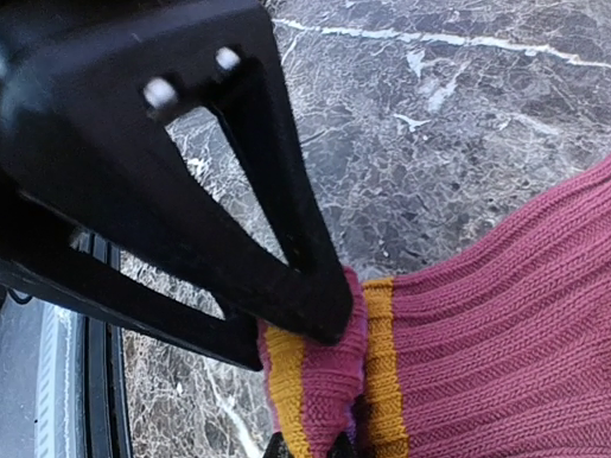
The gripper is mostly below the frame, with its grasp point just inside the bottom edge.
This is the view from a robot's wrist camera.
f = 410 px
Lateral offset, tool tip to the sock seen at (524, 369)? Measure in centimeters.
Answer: Compared with the fingertips, the sock seen at (524, 369) sits off to the side by 4.7 centimeters right.
